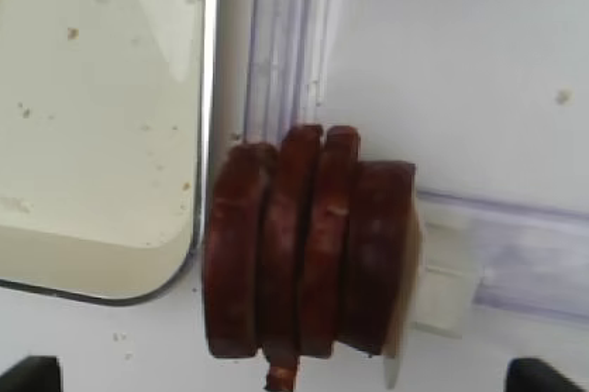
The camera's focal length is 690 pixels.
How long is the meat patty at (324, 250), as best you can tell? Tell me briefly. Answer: Maybe 0.056 meters.
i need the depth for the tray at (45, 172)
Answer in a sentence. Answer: The camera is 0.227 meters from the tray at (45, 172).
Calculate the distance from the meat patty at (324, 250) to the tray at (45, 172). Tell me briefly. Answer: Somewhere around 0.119 meters.
